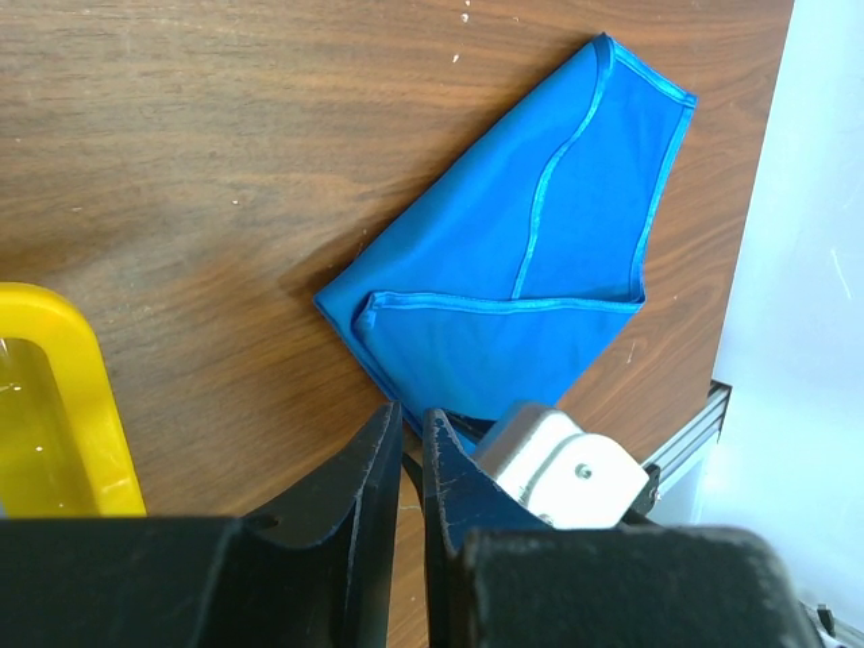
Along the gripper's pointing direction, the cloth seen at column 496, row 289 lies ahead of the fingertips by 0.164 meters.
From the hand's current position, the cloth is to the right.
